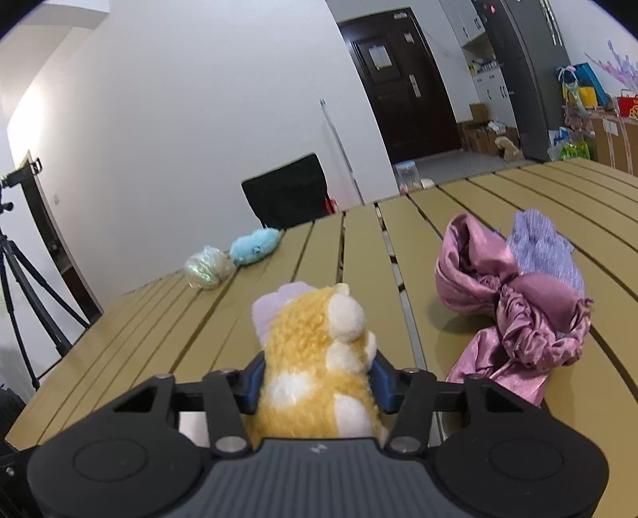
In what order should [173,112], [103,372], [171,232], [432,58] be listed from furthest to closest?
[432,58] → [171,232] → [173,112] → [103,372]

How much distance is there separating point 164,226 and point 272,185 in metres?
1.122

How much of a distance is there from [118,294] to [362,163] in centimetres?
234.4

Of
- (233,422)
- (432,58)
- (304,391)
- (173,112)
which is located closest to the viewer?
(233,422)

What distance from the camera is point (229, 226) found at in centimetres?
183.9

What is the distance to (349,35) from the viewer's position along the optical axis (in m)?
2.780

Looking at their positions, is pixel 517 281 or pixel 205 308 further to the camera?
pixel 205 308

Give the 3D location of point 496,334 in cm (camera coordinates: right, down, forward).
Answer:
(9.2, 2.4, 13.5)

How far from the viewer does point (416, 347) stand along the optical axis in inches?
7.43

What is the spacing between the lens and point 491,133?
2533 millimetres

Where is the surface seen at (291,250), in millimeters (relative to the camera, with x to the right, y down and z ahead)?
(-44, -57, 449)

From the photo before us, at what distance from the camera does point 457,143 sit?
332.4 centimetres

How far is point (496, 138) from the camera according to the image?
2485mm

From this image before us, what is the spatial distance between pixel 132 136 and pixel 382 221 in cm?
204.3

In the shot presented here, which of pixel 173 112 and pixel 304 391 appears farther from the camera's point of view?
pixel 173 112

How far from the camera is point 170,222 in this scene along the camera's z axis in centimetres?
186.2

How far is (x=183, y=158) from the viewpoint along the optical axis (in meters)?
1.631

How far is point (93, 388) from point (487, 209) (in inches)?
22.82

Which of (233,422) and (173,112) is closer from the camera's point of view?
(233,422)

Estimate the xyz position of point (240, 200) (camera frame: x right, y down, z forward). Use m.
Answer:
(-0.500, -0.547, 1.747)

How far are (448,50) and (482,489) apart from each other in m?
4.430

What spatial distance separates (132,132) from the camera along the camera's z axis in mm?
1544

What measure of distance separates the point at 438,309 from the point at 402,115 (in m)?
3.907
